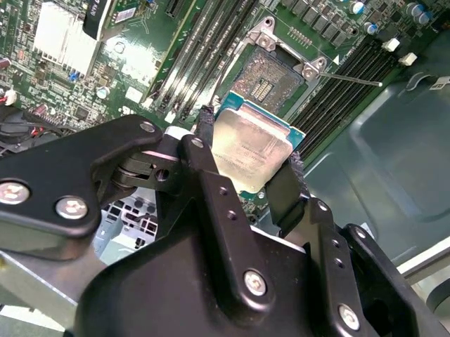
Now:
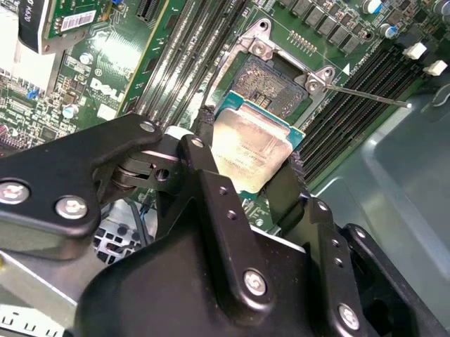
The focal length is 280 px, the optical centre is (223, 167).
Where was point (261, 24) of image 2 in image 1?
[267, 21]
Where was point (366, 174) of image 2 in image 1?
[352, 148]
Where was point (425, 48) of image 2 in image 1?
[398, 42]
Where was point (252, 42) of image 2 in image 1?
[258, 36]
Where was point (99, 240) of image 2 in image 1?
[118, 211]
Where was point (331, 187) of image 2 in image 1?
[324, 161]
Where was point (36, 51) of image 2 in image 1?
[95, 38]
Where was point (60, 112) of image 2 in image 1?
[94, 93]
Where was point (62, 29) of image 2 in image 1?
[115, 22]
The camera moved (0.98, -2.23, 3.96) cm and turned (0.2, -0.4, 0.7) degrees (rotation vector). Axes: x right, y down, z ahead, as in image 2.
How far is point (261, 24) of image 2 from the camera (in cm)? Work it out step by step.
Match in image 1: (267, 21)
Lens distortion: small
Corrected for the turn = (267, 21) rotated by (-0.2, 0.4, -0.7) degrees = (267, 22)
Disparity in x = 267 - 261 = 6 px, too small to triangulate
Depth ≈ 17.9 cm
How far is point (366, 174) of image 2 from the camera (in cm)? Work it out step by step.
Match in image 1: (352, 148)
Lens distortion: small
Corrected for the turn = (352, 148) rotated by (-0.2, 0.4, -0.7) degrees = (354, 147)
Disparity in y = 147 - 174 = -27 px
Pixels from centre = 147 - 167 = -20 px
Depth = (focal length · move down - pixels from centre · move ahead) / disparity = (280 · (-2.23) - (-20) · 3.96) / (-27) = (-624.4 - (-79.2)) / (-27) = -545.2 / (-27) = 20.2 cm
